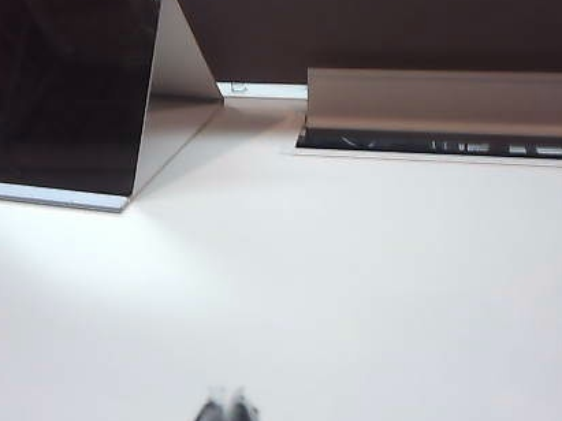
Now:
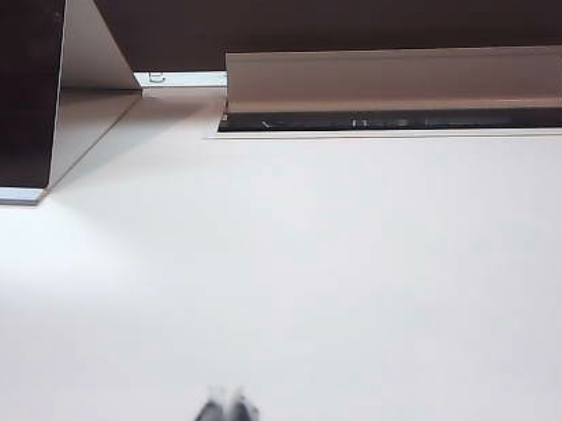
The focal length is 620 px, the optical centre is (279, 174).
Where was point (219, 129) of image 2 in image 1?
[297, 144]
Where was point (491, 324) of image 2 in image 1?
out of view
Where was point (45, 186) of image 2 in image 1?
[129, 194]
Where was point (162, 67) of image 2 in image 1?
[245, 77]
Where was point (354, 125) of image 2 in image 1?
[434, 147]
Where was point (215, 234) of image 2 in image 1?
[289, 255]
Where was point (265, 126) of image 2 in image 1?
[344, 143]
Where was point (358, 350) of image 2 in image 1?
[429, 393]
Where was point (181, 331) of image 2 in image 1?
[251, 354]
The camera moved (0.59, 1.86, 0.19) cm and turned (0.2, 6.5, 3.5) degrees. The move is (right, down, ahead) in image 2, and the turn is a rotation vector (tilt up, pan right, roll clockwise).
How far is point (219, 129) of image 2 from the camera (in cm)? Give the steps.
Match in image 1: (297, 144)
Lens distortion: small
Without the rotation = (297, 144) rotated by (-0.2, -6.5, -3.5) degrees = (225, 147)
Disparity in y = 147 − 129 = 18 px
Pixels from centre = 147 − 174 = -27 px
Depth = (focal length × move down − pixels from centre × move ahead) ÷ disparity = (620 × 1.86 − (-27) × 0.19) ÷ 18 = (1153.2 − (-5.13)) ÷ 18 = 1158.33 ÷ 18 = 64.4 cm
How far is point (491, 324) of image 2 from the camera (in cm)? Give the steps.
Match in image 1: out of view, so can't triangulate
Estimated depth ≈ 35.4 cm
